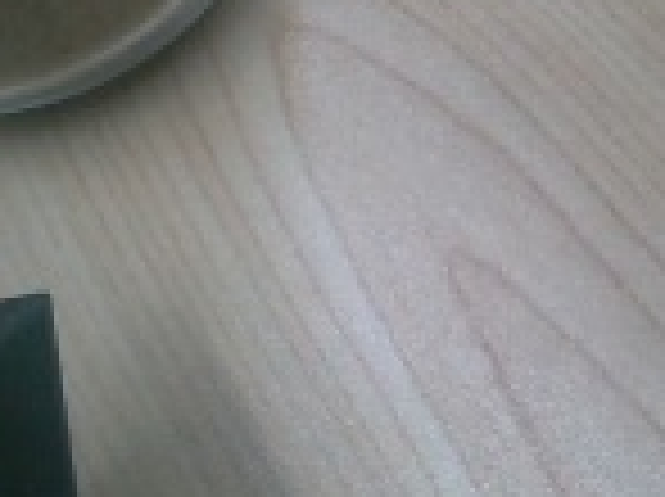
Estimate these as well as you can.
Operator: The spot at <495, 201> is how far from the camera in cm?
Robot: 12.2 centimeters
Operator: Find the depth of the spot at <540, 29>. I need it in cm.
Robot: 13.4 centimeters
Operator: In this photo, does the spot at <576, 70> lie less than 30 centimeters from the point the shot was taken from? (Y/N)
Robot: Y
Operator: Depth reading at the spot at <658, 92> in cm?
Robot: 12.7 centimeters
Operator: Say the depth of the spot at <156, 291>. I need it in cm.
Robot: 12.1 centimeters
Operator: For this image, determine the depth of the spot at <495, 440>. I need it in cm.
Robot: 10.8 centimeters
